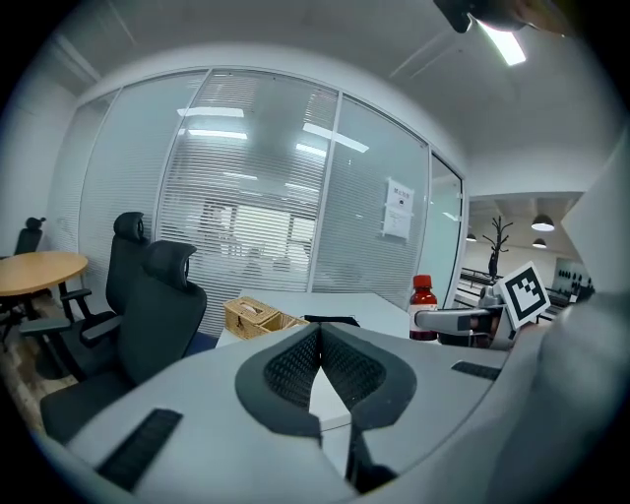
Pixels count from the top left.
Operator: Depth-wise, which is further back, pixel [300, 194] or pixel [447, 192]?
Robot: pixel [447, 192]
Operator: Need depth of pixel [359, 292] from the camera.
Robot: 111.0 centimeters
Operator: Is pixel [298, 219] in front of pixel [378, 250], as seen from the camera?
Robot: yep
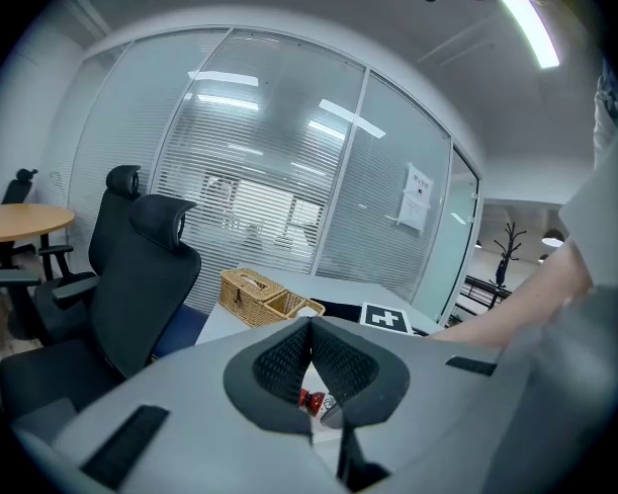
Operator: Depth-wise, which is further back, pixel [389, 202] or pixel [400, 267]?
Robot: pixel [400, 267]
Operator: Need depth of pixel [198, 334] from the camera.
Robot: 57.0 centimeters
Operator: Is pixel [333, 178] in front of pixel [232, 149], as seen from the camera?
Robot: nope
